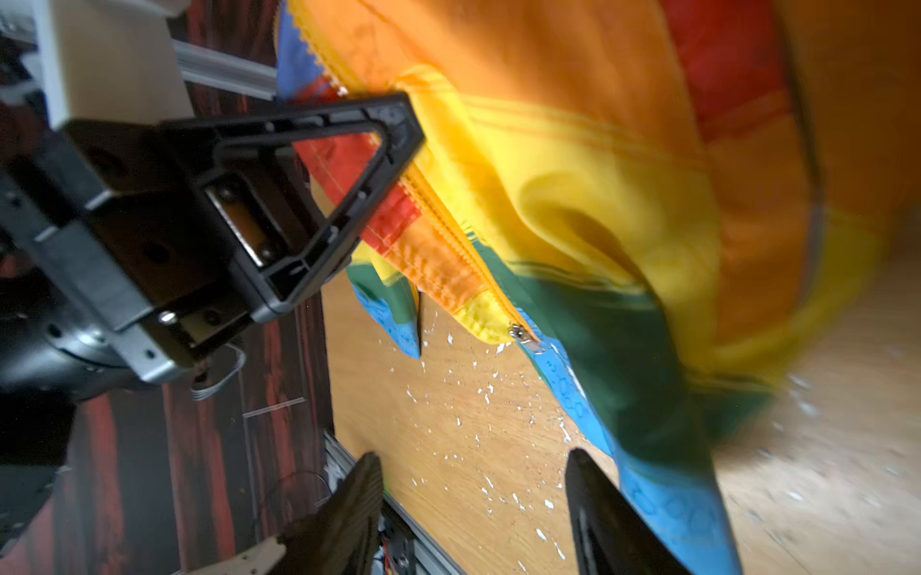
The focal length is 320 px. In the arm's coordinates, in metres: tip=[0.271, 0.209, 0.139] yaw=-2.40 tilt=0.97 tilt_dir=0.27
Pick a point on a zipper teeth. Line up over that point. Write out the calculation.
Zipper teeth: at (334, 76)
Where the gripper would land: (657, 369)
Error right in the image ≈ -0.042 m
Error up in the image ≈ 0.112 m
Image right, in the arm's axes = (cos(yaw), sin(yaw)) = (cos(-2.40), sin(-2.40)) = (-0.737, -0.675)
Image up, in the arm's axes = (-sin(yaw), cos(yaw)) = (0.675, -0.737)
Move = error right * image right + error up * image up = -0.042 * (-0.737, -0.675) + 0.112 * (0.675, -0.737) = (0.107, -0.054) m
Goal = tip + move = (0.271, 0.209) + (0.107, -0.054) = (0.378, 0.155) m
Length of the move = sqrt(0.107^2 + (-0.054)^2) = 0.120 m
Lined up already (within 0.02 m)? 0.120 >= 0.02, so no
